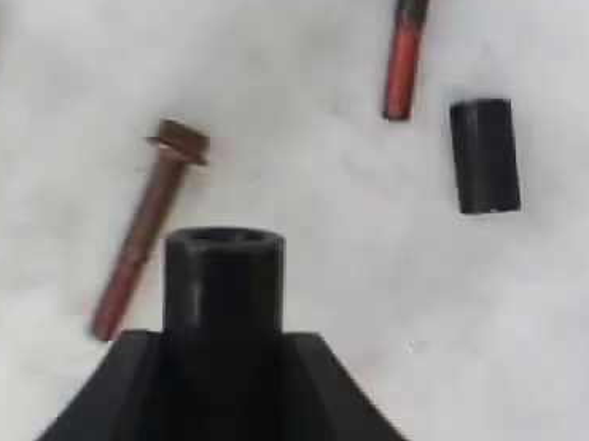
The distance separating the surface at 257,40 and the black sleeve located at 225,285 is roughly 14.4 cm.
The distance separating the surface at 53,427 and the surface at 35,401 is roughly 17.0 cm.
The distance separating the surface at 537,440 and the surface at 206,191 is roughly 12.8 cm.
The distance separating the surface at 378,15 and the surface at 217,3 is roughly 4.9 cm.
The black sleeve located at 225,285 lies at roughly 10.9 cm from the camera.
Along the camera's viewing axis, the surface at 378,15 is 24.1 cm out.
